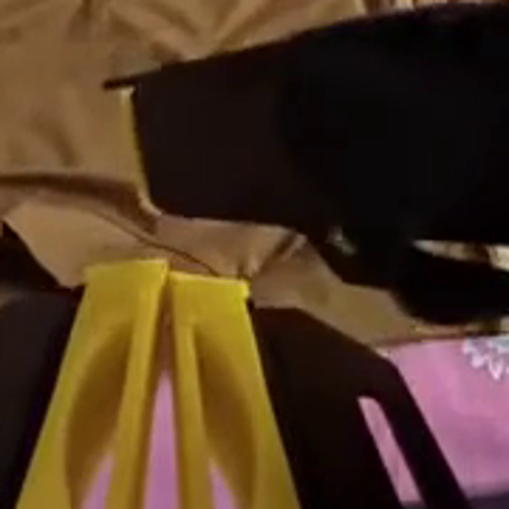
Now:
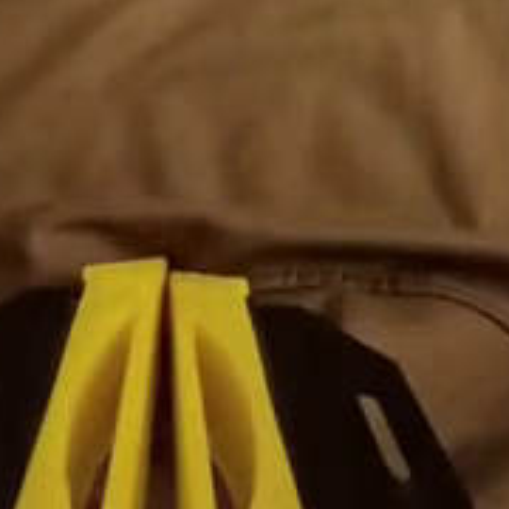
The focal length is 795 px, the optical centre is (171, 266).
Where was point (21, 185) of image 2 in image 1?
out of view
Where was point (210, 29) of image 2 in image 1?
out of view
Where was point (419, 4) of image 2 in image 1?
[52, 88]
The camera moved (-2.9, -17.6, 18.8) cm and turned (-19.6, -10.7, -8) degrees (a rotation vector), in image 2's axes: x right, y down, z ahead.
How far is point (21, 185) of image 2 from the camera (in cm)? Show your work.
Same point in image 1: out of view, so can't triangulate
Depth ≈ 19.5 cm
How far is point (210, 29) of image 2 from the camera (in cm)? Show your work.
Same point in image 1: out of view, so can't triangulate
Depth ≈ 19.5 cm
